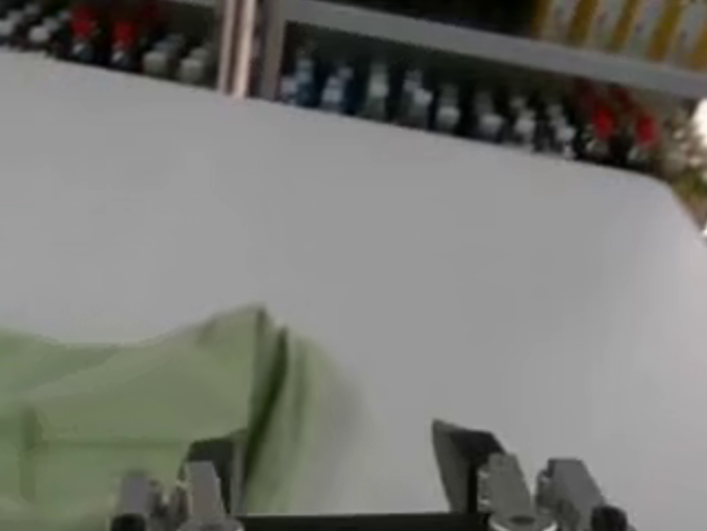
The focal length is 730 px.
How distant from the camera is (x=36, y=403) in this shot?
283mm

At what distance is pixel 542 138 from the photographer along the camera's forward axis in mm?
1398

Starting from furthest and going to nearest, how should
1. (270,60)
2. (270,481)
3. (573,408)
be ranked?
(270,60), (573,408), (270,481)

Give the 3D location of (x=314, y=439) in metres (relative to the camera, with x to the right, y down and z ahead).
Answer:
(-0.018, 0.078, 0.326)

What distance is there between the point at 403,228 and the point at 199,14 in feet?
3.79

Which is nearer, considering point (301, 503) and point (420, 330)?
point (301, 503)

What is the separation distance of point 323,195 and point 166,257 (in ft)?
0.45

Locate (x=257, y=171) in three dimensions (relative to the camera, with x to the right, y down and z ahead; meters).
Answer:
(-0.070, -0.067, 0.528)

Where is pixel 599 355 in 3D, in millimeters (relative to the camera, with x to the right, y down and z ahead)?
(140, 51, 421)

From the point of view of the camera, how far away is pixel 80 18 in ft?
4.44

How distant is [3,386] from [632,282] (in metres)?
0.39

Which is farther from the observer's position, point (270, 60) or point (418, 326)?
point (270, 60)

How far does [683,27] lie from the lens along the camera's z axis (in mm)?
1262

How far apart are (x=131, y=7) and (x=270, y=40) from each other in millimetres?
349

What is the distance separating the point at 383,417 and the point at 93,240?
0.658 feet

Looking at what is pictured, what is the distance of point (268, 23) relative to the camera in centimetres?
129.1

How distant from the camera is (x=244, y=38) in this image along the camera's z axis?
1.21 metres

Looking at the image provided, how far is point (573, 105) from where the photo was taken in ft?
4.84

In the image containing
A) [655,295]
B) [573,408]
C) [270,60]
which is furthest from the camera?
[270,60]

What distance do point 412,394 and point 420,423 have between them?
0.02m

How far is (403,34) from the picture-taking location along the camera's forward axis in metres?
1.28

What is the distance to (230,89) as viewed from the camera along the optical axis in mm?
1242
